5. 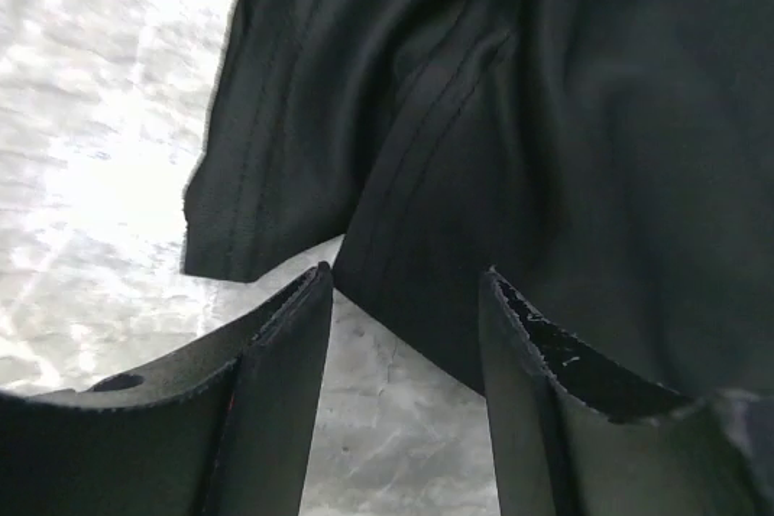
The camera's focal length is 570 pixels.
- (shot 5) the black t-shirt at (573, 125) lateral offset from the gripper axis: right 2.0 inches
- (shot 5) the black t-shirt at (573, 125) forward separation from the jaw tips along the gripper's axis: 2.0 inches
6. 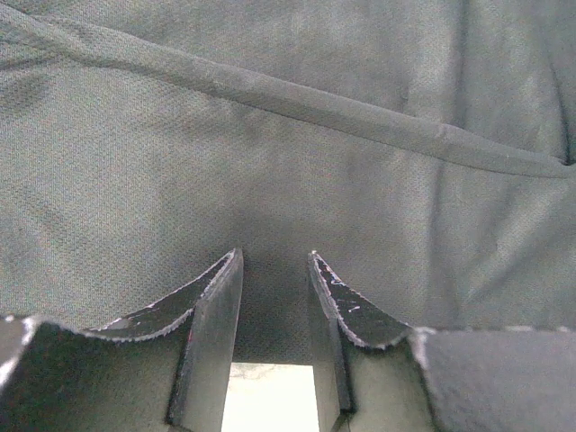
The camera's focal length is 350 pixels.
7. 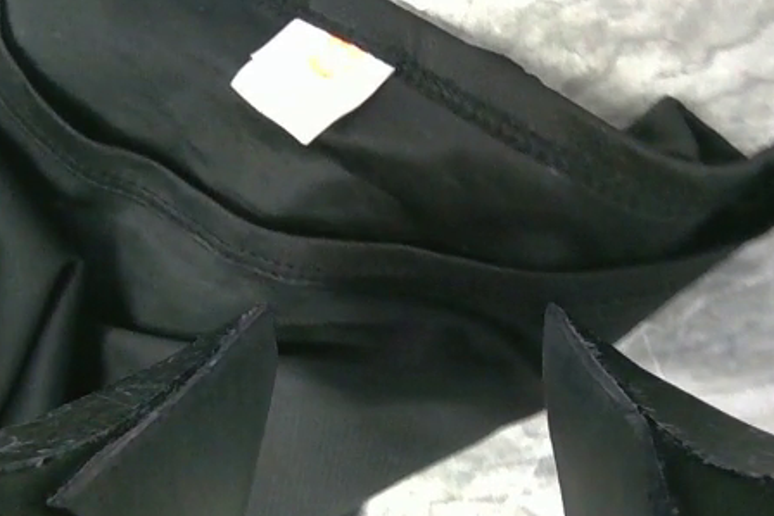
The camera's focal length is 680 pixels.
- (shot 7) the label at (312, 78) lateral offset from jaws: left 0.8 inches
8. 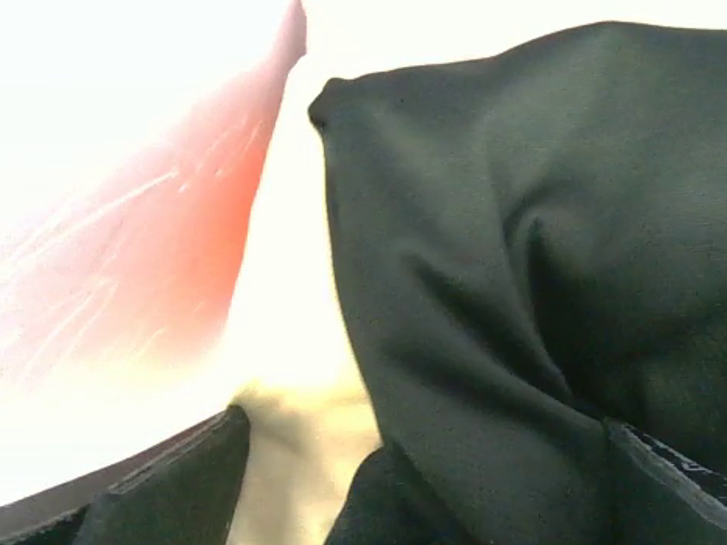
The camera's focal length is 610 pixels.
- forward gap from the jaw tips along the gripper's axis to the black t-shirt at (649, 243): 0.8 inches
